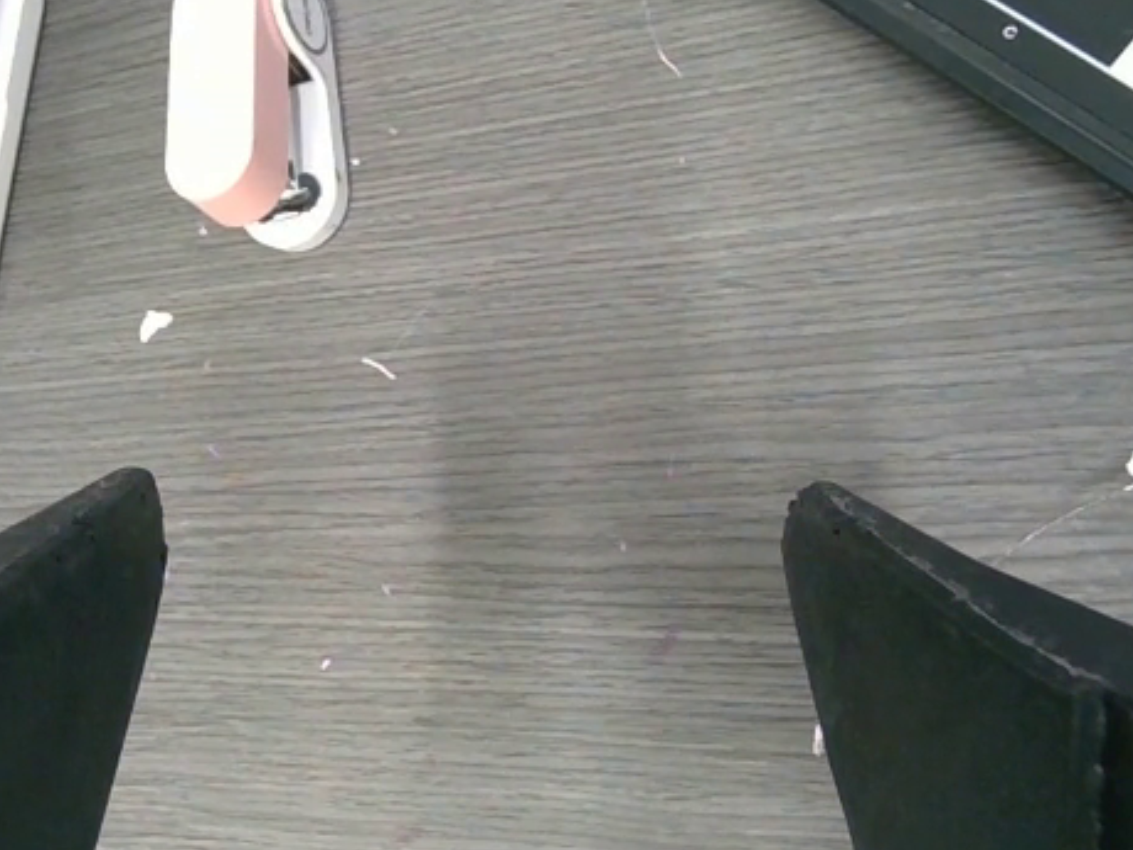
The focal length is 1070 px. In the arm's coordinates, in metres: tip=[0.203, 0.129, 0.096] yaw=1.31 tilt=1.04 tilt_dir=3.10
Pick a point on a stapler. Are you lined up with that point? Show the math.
Stapler: at (254, 124)
Going straight down, the gripper lands at: (618, 508)
Error right in the picture: about -0.066 m
Error up in the picture: about 0.080 m
Picture right, in the arm's axes = (cos(yaw), sin(yaw)) = (cos(1.31), sin(1.31)) = (0.258, 0.966)
Picture up, in the arm's axes = (-sin(yaw), cos(yaw)) = (-0.966, 0.258)
Move = error right * picture right + error up * picture up = -0.066 * (0.258, 0.966) + 0.080 * (-0.966, 0.258) = (-0.094, -0.043) m
Target = tip + move = (0.203, 0.129) + (-0.094, -0.043) = (0.109, 0.086) m
Length of the move = sqrt((-0.094)^2 + (-0.043)^2) = 0.103 m
Lined up (within 0.02 m)? 0.103 >= 0.02, so no
